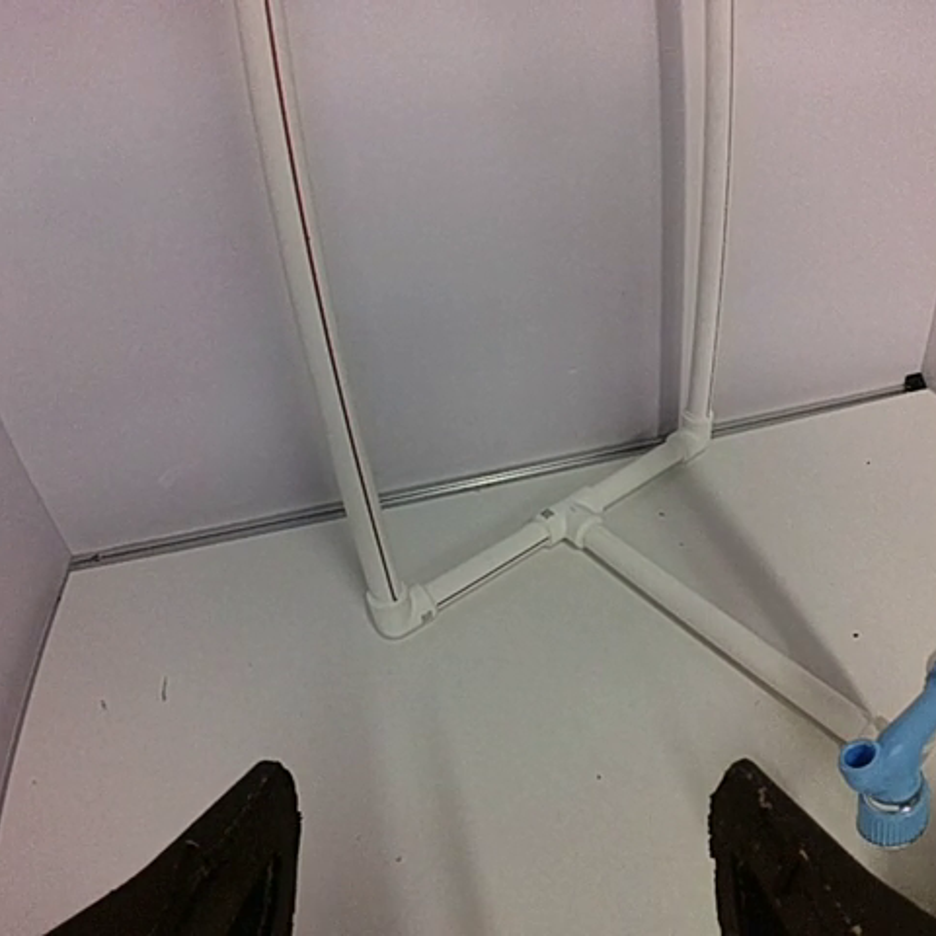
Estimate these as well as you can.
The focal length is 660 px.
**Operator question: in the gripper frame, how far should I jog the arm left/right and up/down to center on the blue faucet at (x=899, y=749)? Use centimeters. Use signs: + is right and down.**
[+17.5, +13.8]

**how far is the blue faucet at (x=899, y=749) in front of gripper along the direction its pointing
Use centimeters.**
10.3

